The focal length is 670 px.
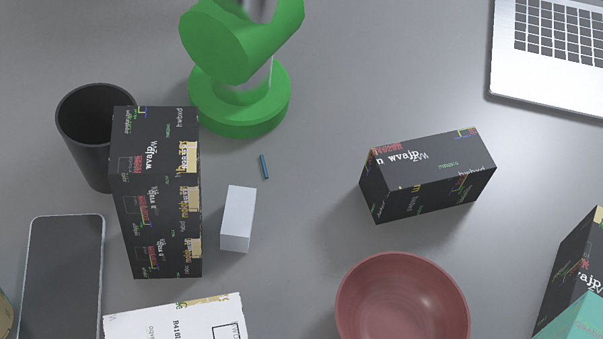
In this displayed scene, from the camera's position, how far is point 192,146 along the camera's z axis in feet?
1.833

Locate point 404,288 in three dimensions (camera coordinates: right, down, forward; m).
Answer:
(0.111, 0.129, 0.726)

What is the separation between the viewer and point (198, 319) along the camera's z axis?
62.8 cm

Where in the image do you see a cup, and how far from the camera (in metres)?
[91,127], 0.746 metres

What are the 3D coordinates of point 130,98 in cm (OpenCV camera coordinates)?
(-17.8, -7.4, 70.0)

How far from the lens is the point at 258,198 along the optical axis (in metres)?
0.780

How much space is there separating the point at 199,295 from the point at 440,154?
303 mm

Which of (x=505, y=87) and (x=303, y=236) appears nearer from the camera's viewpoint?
(x=303, y=236)

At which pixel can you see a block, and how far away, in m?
(237,218), 0.720 m

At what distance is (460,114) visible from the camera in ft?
2.889

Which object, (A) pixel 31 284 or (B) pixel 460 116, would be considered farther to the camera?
(B) pixel 460 116

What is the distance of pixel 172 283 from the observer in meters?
0.712

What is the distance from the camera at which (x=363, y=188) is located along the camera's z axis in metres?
0.792

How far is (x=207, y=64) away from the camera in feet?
2.428

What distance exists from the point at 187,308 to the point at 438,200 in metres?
0.313

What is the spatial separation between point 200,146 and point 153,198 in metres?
0.243

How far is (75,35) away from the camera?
883 millimetres

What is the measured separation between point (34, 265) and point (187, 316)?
7.40 inches

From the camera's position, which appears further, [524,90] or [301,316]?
[524,90]

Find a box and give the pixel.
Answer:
(158, 189)
